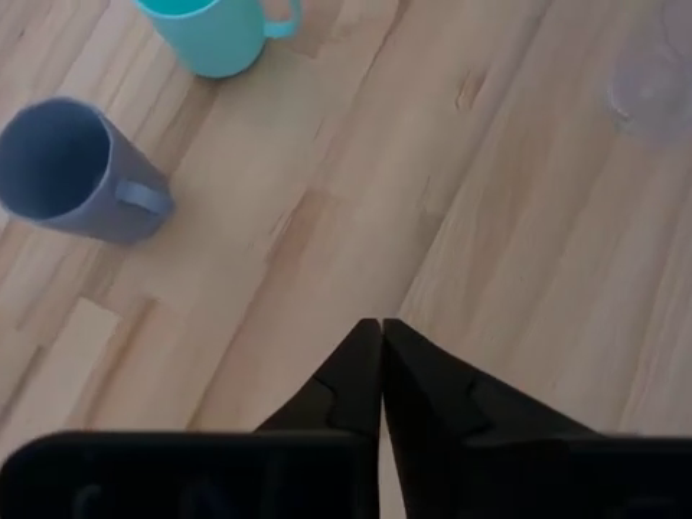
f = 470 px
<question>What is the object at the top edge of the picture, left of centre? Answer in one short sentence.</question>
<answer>It is a turquoise mug with a handle.</answer>
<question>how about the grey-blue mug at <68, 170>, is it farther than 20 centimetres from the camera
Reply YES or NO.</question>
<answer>YES</answer>
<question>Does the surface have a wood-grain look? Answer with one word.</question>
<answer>Yes</answer>
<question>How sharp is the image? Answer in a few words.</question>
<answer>Slightly soft and blurry.</answer>
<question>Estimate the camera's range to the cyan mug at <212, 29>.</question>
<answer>33.7 centimetres</answer>
